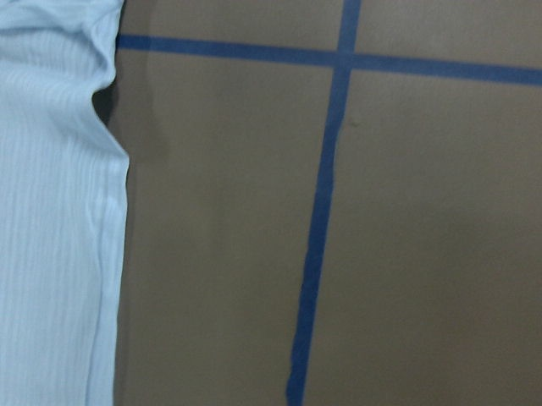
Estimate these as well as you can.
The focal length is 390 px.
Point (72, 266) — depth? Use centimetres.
23.3 cm
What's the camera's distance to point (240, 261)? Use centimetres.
22.2 cm
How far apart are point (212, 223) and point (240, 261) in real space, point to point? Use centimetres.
2.7 cm
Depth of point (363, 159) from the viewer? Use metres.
0.220 m
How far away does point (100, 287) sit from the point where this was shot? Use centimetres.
22.9 cm
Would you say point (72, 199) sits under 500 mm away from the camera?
yes
